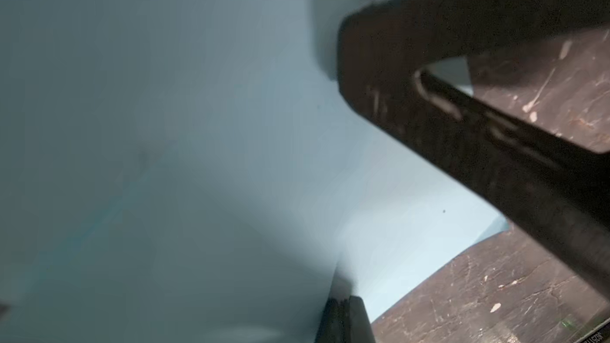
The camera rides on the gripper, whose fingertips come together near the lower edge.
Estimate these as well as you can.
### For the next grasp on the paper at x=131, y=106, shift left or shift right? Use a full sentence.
To line up with the paper at x=131, y=106, the gripper must shift left.

